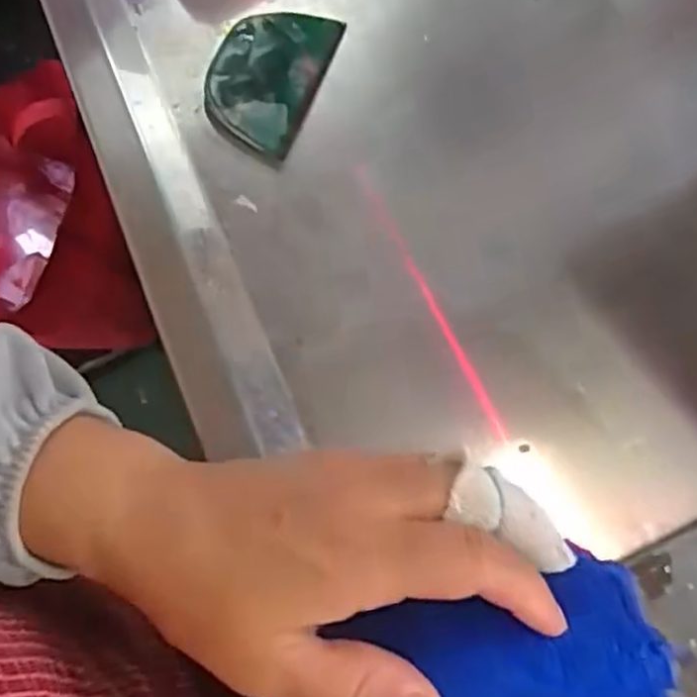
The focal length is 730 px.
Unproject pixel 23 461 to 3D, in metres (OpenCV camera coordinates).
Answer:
(-0.119, 0.040, 0.264)

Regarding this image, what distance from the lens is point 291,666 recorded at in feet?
0.78

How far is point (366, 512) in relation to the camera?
0.25 metres

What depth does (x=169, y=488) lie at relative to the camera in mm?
259

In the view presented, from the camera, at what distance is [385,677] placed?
241mm

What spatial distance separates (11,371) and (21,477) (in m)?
0.05

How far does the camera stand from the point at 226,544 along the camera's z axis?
0.24m

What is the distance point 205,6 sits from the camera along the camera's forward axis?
0.42 m

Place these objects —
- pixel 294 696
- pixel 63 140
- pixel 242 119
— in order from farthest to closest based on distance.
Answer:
1. pixel 63 140
2. pixel 242 119
3. pixel 294 696

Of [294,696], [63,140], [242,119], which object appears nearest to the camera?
[294,696]

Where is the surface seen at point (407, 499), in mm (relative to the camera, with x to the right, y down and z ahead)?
(19, 49, 257)

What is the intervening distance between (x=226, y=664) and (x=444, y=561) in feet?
0.25

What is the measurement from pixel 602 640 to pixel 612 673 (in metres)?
0.01

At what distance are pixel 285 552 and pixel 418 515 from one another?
46 millimetres

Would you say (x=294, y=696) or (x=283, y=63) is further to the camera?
(x=283, y=63)

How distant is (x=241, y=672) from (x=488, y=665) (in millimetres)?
82

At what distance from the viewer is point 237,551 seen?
9.60 inches

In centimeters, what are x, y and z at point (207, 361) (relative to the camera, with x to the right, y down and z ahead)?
(-6.4, 0.5, 32.6)

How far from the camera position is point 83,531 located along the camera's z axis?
257 mm

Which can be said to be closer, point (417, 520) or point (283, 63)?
point (417, 520)

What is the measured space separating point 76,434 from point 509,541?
16.3 centimetres

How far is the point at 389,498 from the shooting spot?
0.26m
